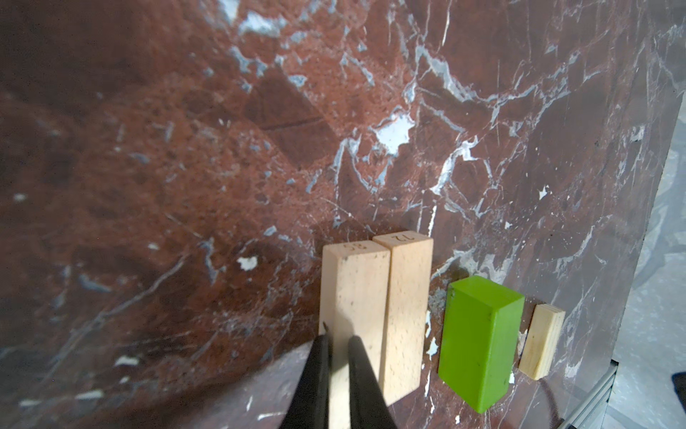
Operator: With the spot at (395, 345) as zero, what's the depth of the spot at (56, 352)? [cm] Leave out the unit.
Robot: -4.5
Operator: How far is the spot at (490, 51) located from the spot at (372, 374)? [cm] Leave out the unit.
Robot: 15.5
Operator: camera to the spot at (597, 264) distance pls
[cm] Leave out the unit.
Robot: 29.3
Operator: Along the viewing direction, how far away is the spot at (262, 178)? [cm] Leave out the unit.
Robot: 8.2
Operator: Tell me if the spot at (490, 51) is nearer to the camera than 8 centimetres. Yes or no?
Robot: no
